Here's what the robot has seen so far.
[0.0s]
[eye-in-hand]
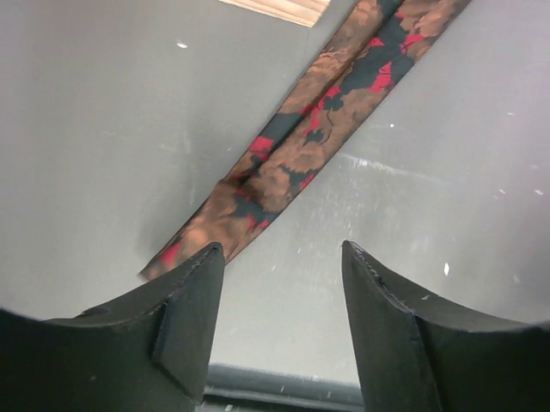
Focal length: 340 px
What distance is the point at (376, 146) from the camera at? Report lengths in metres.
Its depth is about 0.235m.
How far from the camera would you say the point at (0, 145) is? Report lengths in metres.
Somewhere near 0.215m.
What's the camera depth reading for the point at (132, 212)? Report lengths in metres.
0.233m or so.
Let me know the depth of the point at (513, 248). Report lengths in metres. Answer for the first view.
It's 0.264m away.
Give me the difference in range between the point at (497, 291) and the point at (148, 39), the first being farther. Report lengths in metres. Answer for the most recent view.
It's 0.066m farther away.
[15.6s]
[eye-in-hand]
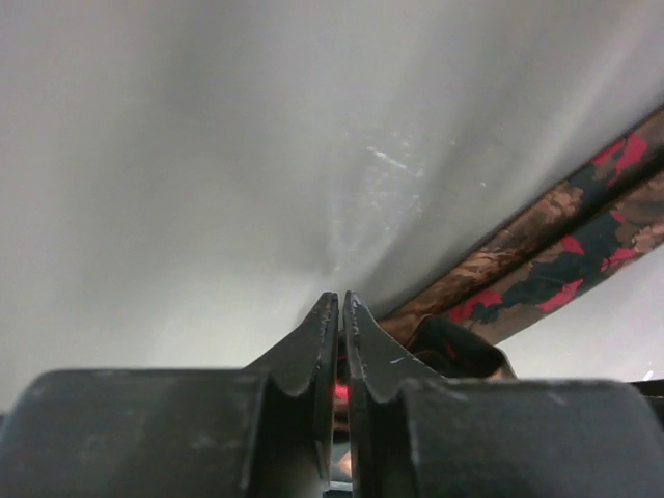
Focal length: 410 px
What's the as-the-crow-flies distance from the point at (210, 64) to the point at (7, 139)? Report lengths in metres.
Roughly 0.062m.
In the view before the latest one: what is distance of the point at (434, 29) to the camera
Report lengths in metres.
About 0.203m from the camera.
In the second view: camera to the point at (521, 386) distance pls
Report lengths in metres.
Maybe 0.033m.
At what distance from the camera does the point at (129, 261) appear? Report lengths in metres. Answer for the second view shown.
0.141m.
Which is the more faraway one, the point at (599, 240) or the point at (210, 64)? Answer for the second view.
The farther one is the point at (599, 240).
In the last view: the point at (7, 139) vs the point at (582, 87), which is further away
The point at (582, 87) lies farther out.
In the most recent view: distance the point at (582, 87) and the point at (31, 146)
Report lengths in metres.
approx 0.183m
